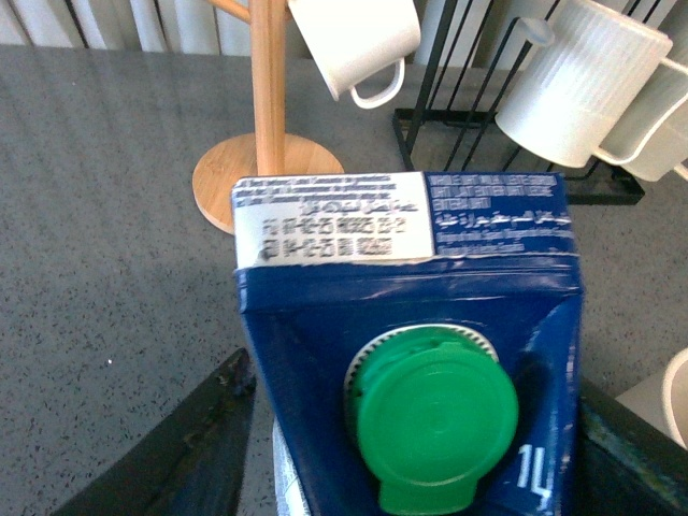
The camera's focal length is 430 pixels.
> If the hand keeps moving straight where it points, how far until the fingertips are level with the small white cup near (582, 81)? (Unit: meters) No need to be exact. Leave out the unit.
0.24
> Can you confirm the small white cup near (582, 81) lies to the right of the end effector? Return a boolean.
True
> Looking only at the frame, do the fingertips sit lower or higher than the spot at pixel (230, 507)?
Higher
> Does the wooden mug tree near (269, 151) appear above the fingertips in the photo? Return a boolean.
True
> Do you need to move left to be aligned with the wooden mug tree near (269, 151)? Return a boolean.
True
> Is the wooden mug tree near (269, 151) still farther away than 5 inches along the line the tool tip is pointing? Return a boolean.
True
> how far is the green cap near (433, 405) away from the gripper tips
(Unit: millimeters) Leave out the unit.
32
